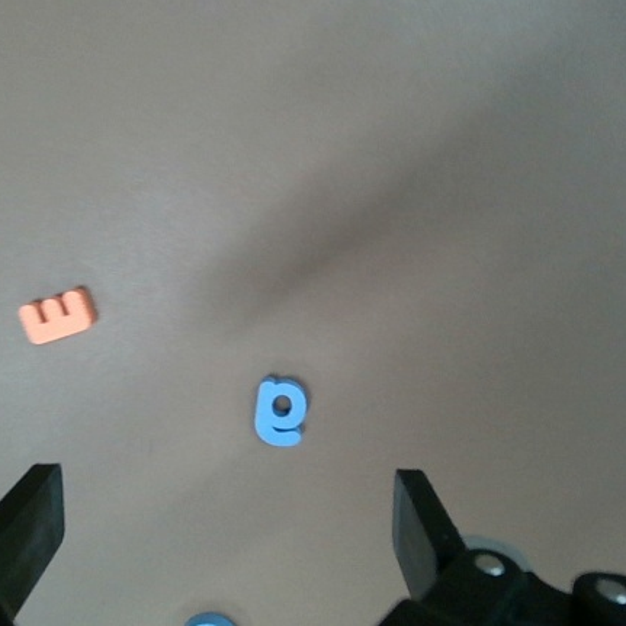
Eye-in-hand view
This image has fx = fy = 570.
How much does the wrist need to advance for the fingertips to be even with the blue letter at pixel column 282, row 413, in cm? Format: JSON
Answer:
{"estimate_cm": 11.4}
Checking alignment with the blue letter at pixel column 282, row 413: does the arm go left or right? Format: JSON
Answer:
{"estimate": "right"}
